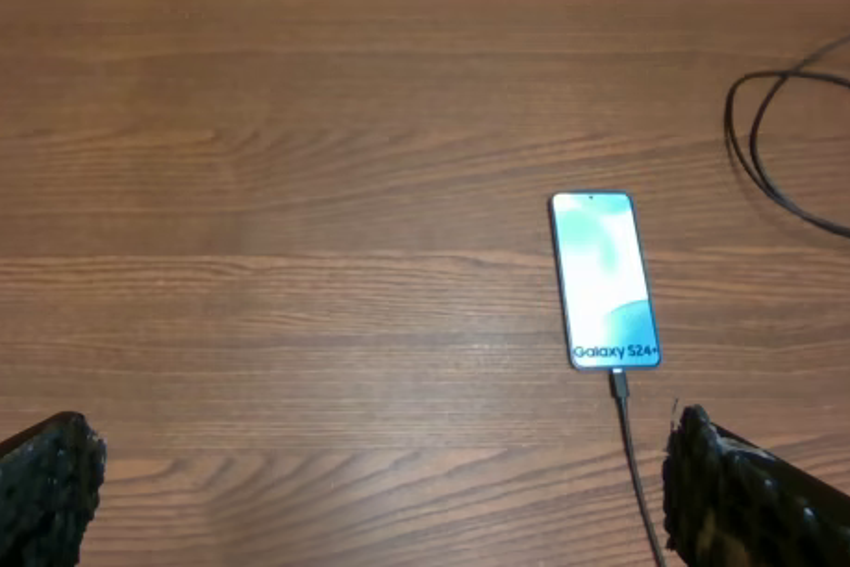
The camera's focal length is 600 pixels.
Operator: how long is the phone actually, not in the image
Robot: 6.2 inches.
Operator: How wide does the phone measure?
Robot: 3.0 inches.
